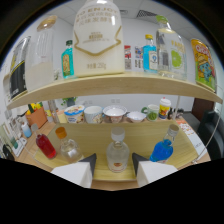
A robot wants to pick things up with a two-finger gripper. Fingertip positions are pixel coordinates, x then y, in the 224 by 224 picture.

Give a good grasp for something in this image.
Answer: [[99, 146], [136, 149]]

